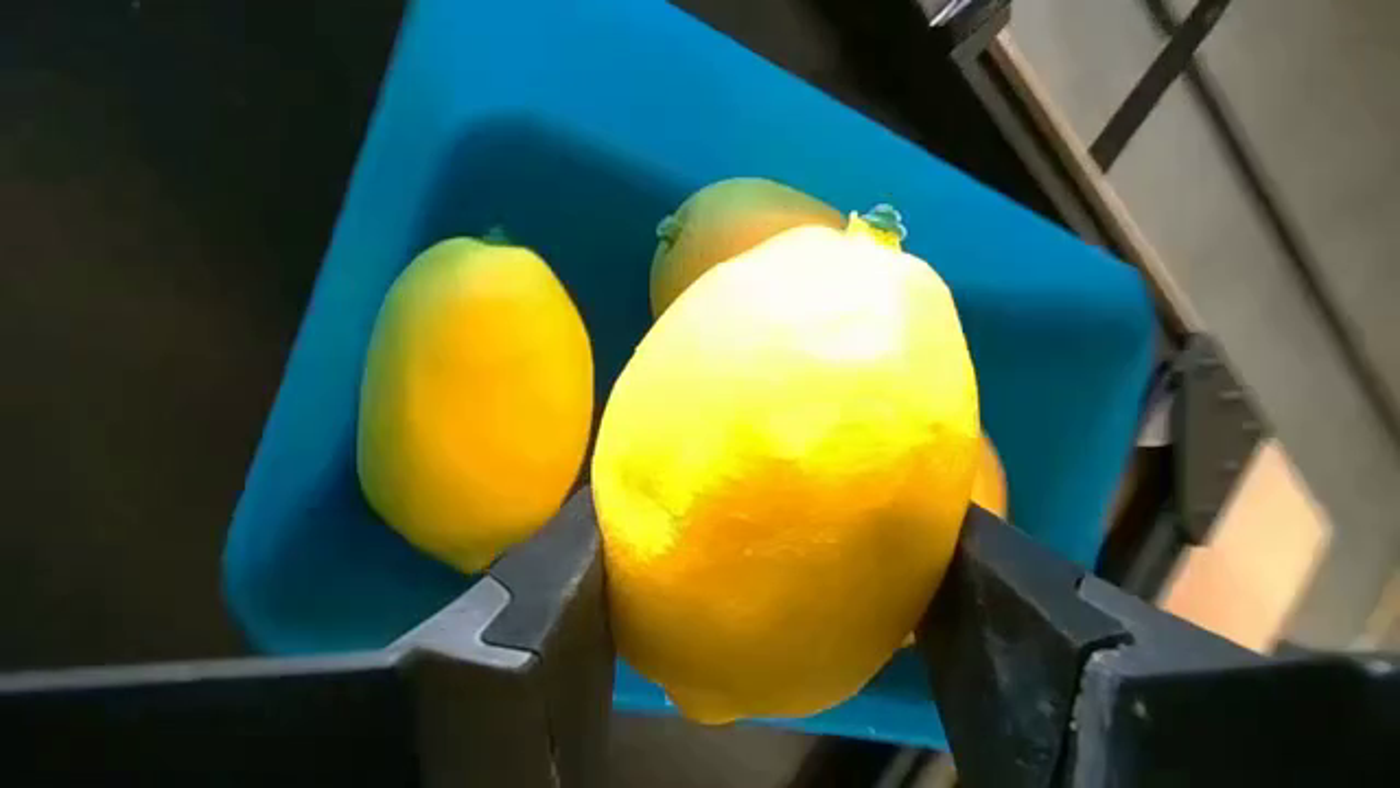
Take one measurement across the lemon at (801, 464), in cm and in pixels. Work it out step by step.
Physical size ≈ 4.7 cm
Opposite edges: (593, 482), (979, 450)
Size in the image = sqrt((979 - 593)^2 + (482 - 450)^2) = 387 px
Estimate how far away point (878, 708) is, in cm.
17.0
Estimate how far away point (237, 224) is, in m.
0.160
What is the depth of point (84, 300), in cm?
15.0
